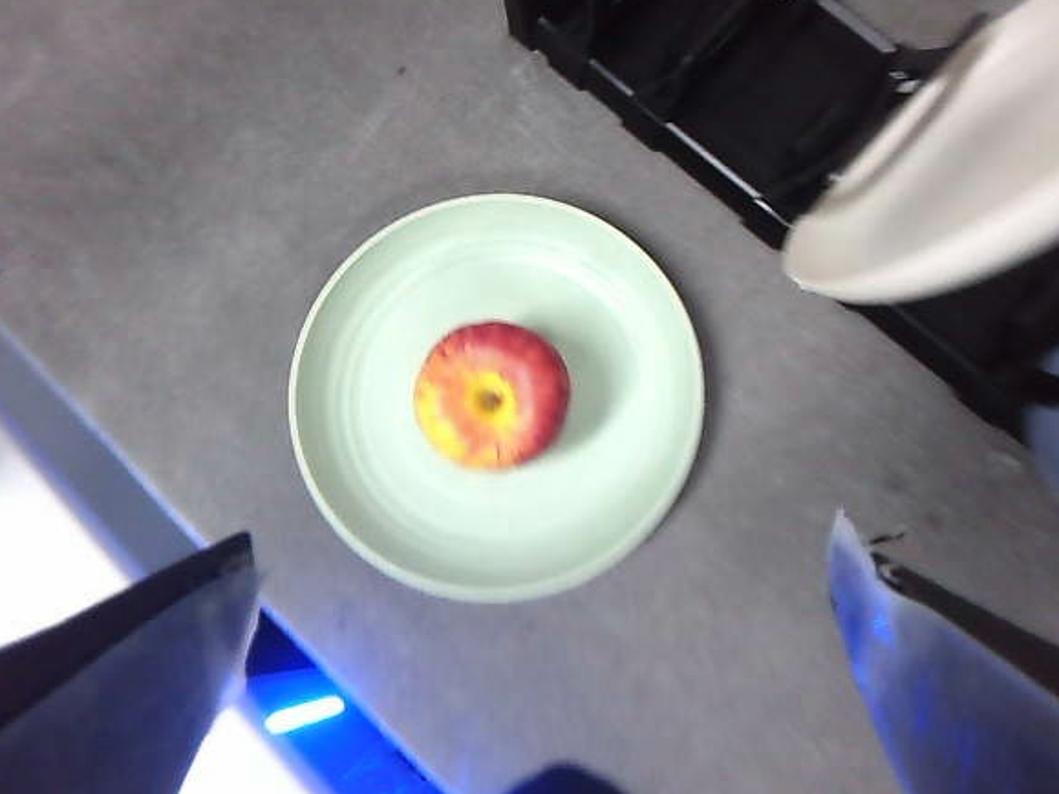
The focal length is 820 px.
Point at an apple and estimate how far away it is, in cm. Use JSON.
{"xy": [491, 383], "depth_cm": 35.1}
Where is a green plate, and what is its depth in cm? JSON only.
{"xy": [527, 529], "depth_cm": 40.1}
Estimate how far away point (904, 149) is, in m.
0.351
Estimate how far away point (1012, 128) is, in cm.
30.3
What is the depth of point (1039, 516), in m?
0.396
